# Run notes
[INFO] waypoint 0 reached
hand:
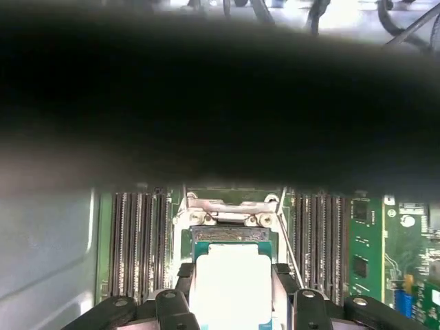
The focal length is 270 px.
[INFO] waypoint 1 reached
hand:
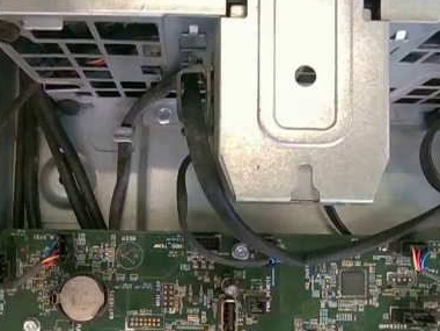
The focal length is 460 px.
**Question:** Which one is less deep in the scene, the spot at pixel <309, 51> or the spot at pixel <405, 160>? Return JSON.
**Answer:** {"value": "spot at pixel <309, 51>"}

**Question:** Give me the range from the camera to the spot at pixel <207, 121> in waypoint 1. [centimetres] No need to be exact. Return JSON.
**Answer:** {"value_cm": 15}

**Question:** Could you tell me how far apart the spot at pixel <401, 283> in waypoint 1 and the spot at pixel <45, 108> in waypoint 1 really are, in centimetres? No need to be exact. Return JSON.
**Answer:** {"value_cm": 18}

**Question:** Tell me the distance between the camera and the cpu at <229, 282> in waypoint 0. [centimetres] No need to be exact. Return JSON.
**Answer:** {"value_cm": 15}

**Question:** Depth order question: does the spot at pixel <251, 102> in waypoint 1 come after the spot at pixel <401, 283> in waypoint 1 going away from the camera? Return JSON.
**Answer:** {"value": false}

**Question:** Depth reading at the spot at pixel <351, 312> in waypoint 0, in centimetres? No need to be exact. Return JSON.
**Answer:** {"value_cm": 10}

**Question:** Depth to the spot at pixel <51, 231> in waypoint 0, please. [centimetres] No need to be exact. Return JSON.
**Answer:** {"value_cm": 14}

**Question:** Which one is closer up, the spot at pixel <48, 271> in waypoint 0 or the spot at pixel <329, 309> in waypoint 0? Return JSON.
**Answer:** {"value": "spot at pixel <329, 309> in waypoint 0"}

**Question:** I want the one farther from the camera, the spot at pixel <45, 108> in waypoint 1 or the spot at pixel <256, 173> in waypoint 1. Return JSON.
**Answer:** {"value": "spot at pixel <45, 108> in waypoint 1"}

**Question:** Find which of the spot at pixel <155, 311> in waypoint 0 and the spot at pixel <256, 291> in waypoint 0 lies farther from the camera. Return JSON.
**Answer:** {"value": "spot at pixel <256, 291> in waypoint 0"}

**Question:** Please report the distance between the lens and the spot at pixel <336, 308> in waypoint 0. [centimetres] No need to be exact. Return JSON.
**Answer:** {"value_cm": 11}

